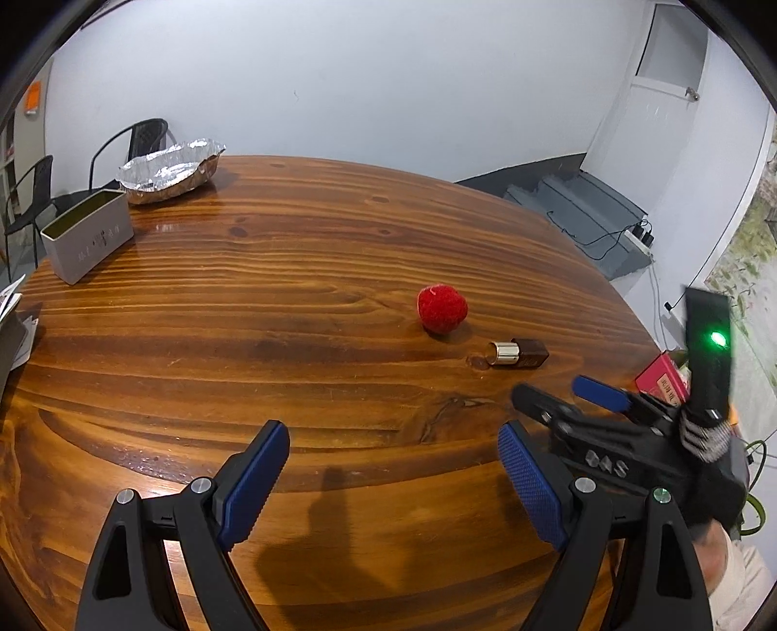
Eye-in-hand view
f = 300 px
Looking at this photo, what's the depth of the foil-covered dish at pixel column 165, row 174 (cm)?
35.5 cm
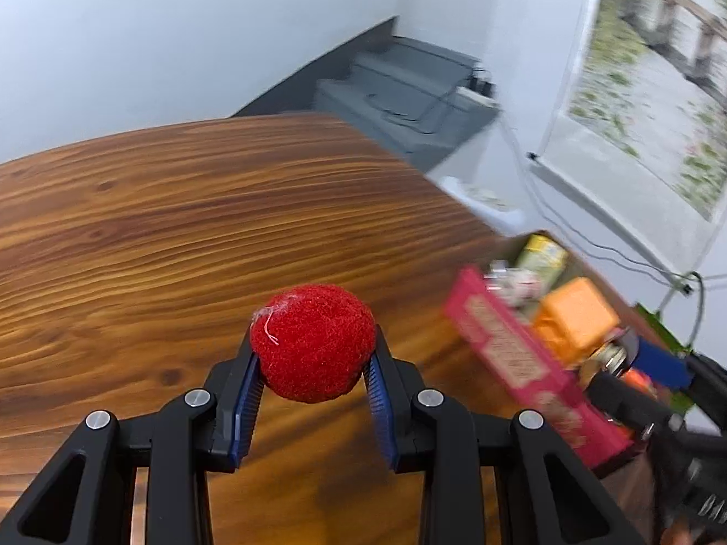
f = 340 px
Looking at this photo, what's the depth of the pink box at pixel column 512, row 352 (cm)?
23.7 cm
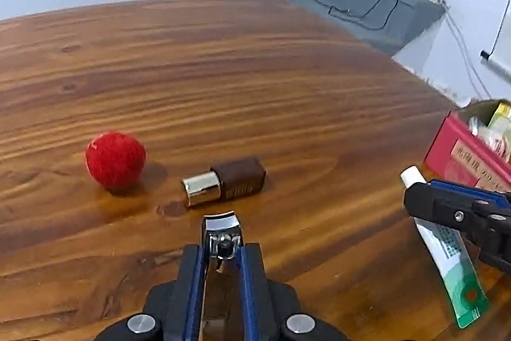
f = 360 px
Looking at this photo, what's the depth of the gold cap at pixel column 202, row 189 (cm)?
23.5 cm
